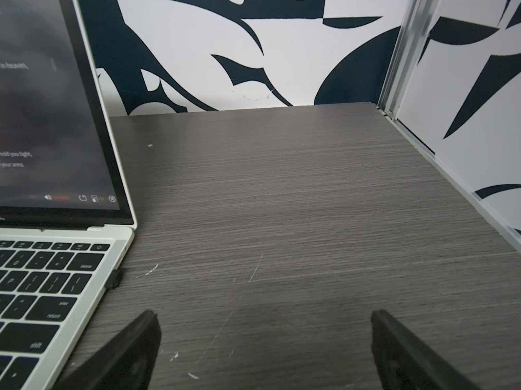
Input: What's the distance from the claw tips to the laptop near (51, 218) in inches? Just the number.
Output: 9.4
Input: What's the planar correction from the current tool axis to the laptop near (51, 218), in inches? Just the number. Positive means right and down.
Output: -8.2, 1.0
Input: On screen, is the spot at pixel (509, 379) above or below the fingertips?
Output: below
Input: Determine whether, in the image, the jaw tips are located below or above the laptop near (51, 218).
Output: below
